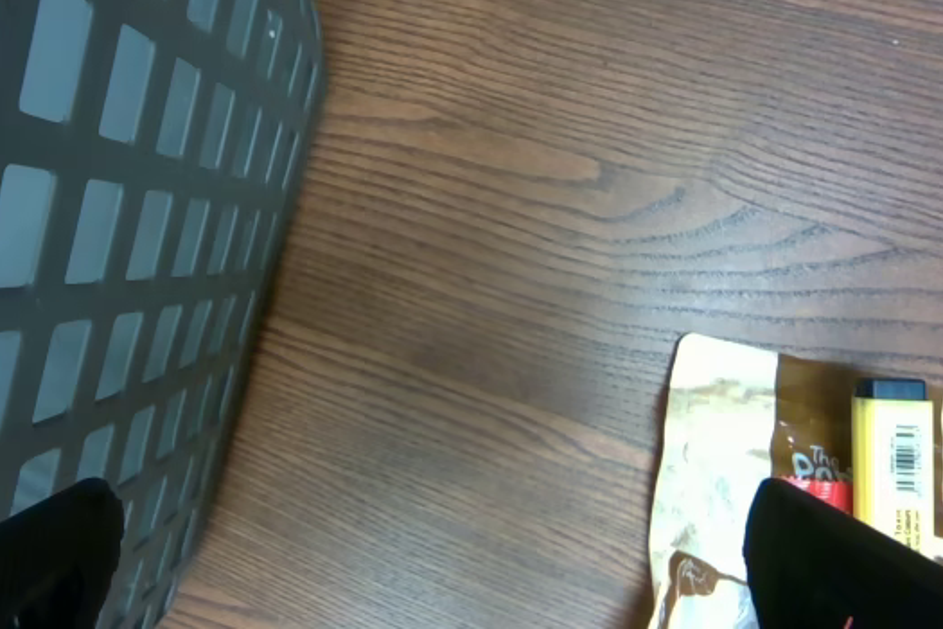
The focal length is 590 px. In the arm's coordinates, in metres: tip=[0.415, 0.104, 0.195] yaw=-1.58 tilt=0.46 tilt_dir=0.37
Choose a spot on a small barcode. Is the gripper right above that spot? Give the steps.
Small barcode: at (907, 434)
Going straight down, the gripper lands at: (492, 360)
Error right in the picture ≈ 0.164 m
Error up in the picture ≈ -0.018 m
Picture right, in the arm's axes = (cos(yaw), sin(yaw)) = (cos(-1.58), sin(-1.58)) = (-0.009, -1.000)
Picture up, in the arm's axes = (-sin(yaw), cos(yaw)) = (1.000, -0.009)
Move = error right × picture right + error up × picture up = 0.164 × (-0.009, -1.000) + (-0.018) × (1.000, -0.009) = (-0.019, -0.164) m
Goal = tip + move = (0.415, 0.104) + (-0.019, -0.164) = (0.396, -0.060) m
Length of the move = √((-0.019)² + (-0.164)²) = 0.165 m
Lined up (within 0.02 m)? 0.165 ≥ 0.02, so no
